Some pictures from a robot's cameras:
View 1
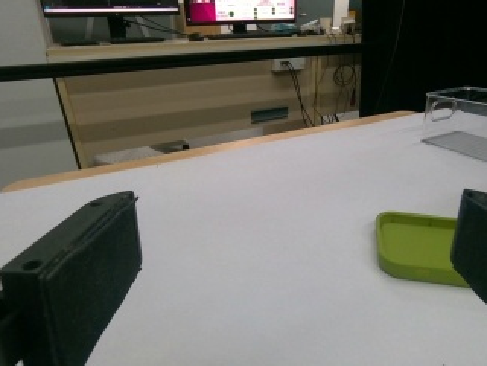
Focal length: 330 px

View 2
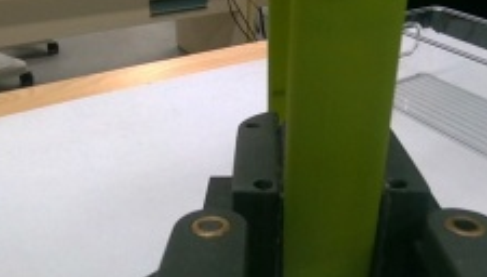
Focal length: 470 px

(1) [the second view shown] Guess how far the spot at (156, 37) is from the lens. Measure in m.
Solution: Approximately 2.390 m
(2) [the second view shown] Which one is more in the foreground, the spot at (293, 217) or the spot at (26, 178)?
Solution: The spot at (293, 217)
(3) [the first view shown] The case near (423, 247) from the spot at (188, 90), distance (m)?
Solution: Approximately 1.368 m
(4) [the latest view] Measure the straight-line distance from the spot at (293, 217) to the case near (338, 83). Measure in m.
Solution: Approximately 0.023 m
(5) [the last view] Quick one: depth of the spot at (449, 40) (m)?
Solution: Approximately 0.432 m
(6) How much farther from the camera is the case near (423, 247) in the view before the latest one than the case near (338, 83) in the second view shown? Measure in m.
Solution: 0.195 m
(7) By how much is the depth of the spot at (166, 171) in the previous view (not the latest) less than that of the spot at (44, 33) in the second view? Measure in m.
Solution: 0.962 m
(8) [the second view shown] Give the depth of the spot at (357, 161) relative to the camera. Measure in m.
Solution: Approximately 0.067 m
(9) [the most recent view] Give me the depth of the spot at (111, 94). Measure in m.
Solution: Approximately 0.439 m
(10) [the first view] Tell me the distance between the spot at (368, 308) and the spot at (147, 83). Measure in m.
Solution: Approximately 1.383 m
